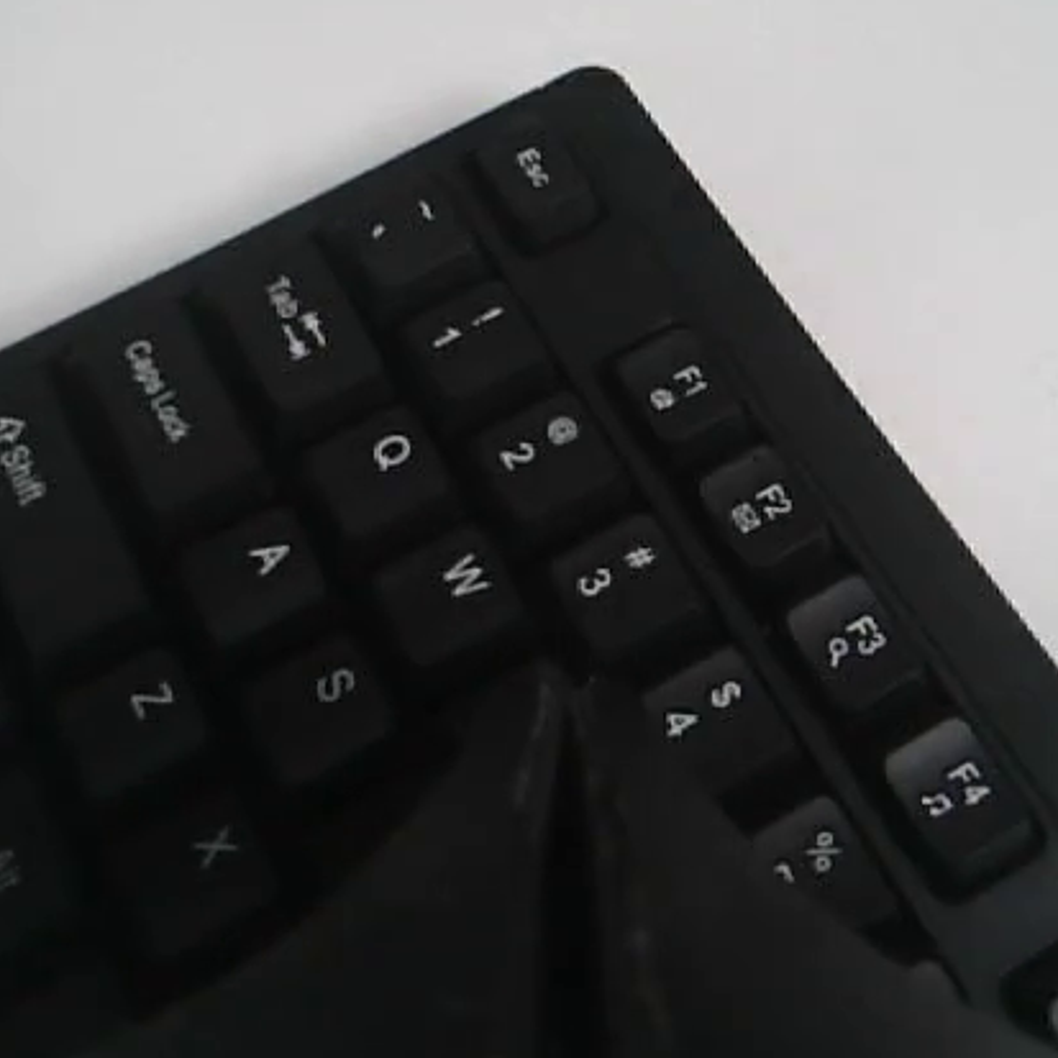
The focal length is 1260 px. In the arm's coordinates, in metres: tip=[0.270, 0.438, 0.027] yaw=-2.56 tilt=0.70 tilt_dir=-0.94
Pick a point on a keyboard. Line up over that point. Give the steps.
Keyboard: pixel (113, 626)
Where the gripper would land: (565, 869)
Offset right in the image ≈ -0.053 m
Offset up in the image ≈ 0.027 m
Image right, in the arm's axes = (cos(yaw), sin(yaw)) = (cos(-2.56), sin(-2.56)) = (-0.836, -0.549)
Image up, in the arm's axes = (-sin(yaw), cos(yaw)) = (0.549, -0.836)
Move = offset right * image right + offset up * image up = -0.053 * (-0.836, -0.549) + 0.027 * (0.549, -0.836) = (0.059, 0.007) m
Goal = tip + move = (0.270, 0.438) + (0.059, 0.007) = (0.329, 0.445) m
Length of the move = sqrt(0.059^2 + 0.007^2) = 0.059 m
Already lined up (within 0.02 m)? 0.059 >= 0.02, so no
